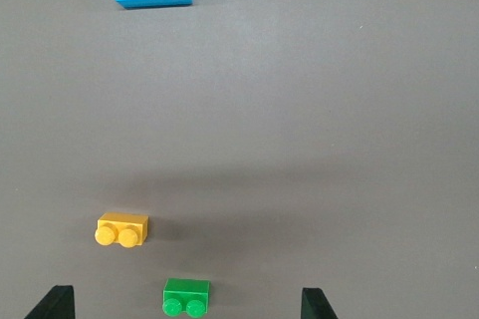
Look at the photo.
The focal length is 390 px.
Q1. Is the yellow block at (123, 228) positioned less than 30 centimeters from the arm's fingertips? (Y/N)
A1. N.

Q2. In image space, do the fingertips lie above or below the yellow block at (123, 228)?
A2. The fingertips appear below the yellow block at (123, 228) in the shot.

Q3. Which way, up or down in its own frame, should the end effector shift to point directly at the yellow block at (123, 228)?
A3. Move the gripper down.

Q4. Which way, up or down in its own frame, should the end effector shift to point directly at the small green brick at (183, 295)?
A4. You'd move down.

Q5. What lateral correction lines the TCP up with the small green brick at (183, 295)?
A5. From here, 3.2 centimeters to the left.

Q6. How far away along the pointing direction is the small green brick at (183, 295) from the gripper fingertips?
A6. 35.5 centimeters forward.

